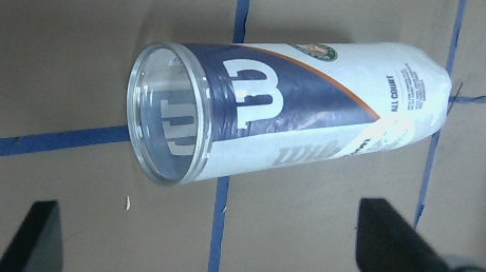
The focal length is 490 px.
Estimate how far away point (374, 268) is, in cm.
13.2
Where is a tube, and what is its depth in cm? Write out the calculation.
Pixel: (280, 109)
Edge pixels: (288, 44), (288, 162)
Apparent span = 162 - 44 = 118 px
Physical span ≈ 6.5 cm
Distance = focal length × physical span / apparent span = 490 × 6.5 / 118 = 27.0 cm
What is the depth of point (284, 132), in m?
0.25
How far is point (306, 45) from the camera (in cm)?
28.9
